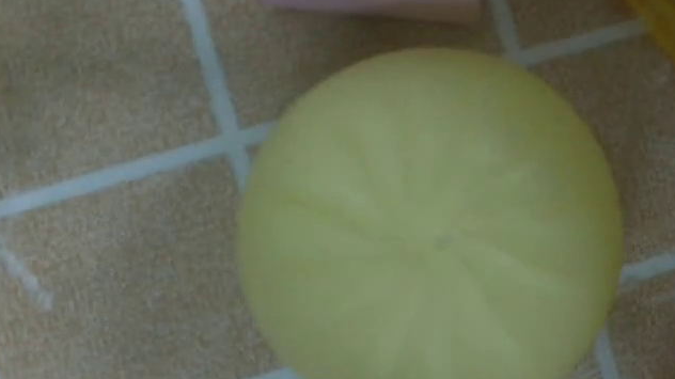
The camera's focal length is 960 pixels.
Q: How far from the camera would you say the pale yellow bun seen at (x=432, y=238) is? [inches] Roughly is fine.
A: 5
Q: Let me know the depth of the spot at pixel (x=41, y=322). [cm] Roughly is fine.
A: 17
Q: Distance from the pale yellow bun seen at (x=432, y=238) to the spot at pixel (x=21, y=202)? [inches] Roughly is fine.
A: 3
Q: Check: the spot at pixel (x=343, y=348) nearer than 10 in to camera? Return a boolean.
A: true
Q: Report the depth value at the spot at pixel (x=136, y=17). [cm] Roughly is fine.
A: 17
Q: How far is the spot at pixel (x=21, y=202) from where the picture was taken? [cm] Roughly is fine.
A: 17
